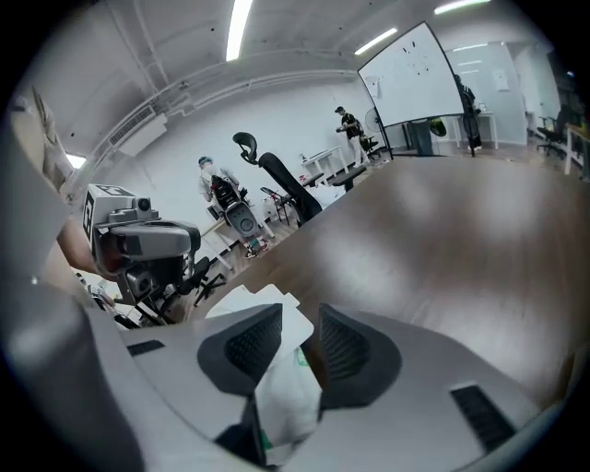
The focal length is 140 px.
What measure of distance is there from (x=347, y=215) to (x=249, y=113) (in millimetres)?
3484

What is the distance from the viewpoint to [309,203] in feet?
2.731

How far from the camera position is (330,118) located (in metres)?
3.023

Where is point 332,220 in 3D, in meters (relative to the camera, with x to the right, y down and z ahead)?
(0.071, -0.035, 0.292)

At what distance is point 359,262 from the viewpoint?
174mm

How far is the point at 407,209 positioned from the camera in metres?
0.200

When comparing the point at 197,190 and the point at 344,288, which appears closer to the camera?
the point at 344,288

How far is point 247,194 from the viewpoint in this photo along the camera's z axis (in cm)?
276.3

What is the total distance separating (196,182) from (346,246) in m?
3.150

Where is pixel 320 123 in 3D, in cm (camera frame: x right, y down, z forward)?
(53.9, -291.9, 295.6)

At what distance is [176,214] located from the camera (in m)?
2.252

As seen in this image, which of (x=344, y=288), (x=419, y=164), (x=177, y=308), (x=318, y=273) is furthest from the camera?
(x=177, y=308)

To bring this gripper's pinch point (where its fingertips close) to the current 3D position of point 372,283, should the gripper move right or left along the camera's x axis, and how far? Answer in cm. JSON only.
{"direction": "right", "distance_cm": 8.9}

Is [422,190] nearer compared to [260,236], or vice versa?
[422,190]

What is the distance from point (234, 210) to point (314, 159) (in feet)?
6.768

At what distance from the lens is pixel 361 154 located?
3304mm

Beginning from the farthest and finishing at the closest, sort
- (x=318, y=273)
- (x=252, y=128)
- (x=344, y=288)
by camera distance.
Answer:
(x=252, y=128) > (x=318, y=273) > (x=344, y=288)

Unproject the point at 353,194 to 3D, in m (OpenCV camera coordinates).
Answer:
(0.144, -0.112, 0.347)

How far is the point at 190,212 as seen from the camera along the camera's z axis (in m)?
2.365

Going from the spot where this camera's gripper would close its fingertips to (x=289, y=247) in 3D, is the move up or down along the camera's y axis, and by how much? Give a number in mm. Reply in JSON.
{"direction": "up", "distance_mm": 31}

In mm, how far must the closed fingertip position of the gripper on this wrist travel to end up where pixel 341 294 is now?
72

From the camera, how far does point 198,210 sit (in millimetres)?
2428

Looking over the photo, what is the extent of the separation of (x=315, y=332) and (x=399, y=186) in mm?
333

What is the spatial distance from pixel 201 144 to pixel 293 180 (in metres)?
2.821

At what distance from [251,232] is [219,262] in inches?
55.25

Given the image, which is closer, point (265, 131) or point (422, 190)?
point (422, 190)

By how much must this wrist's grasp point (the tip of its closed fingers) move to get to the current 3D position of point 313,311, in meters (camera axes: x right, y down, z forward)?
(0.024, 0.033, 0.043)
